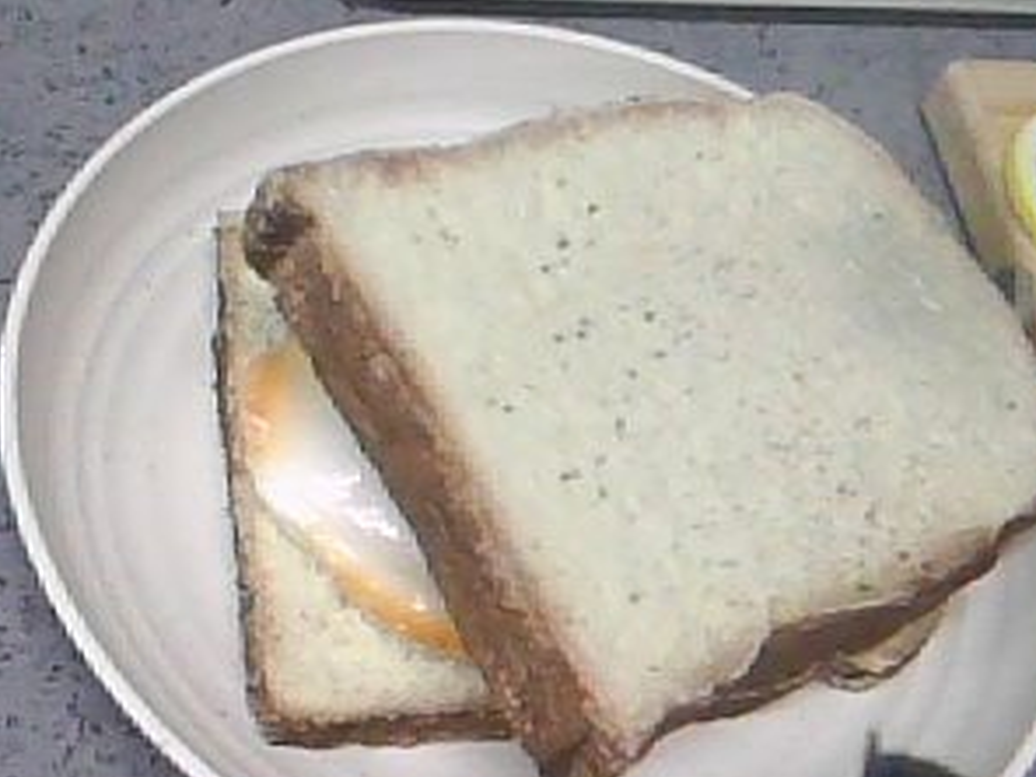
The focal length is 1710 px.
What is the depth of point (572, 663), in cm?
25.1
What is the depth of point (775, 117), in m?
0.328
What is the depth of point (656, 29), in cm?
41.1
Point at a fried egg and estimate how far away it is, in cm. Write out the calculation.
Location: (330, 502)
Endpoints: (244, 364), (411, 640)
Apparent size = sqrt((411 - 244)^2 + (640 - 364)^2) = 323 px
Real size: about 5.8 cm
Depth = focal length * real size / apparent size = 1710 * 5.8 / 323 = 30.7 cm
